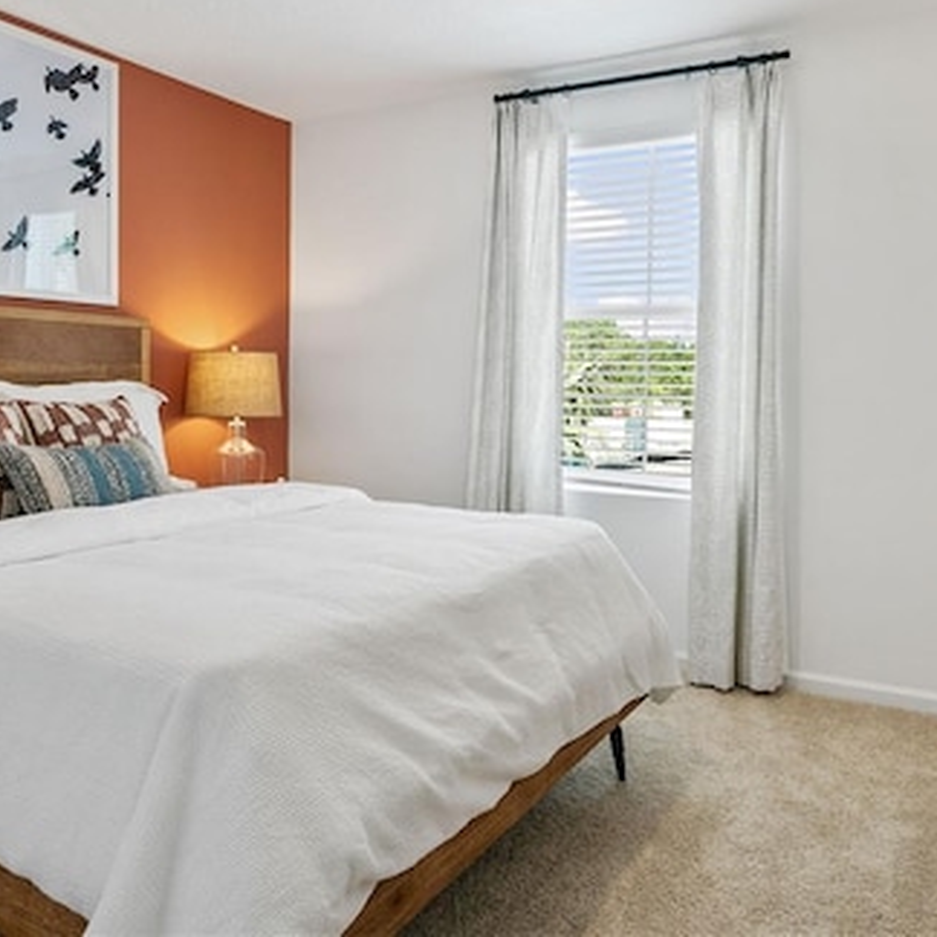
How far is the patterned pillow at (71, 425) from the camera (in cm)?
282.2
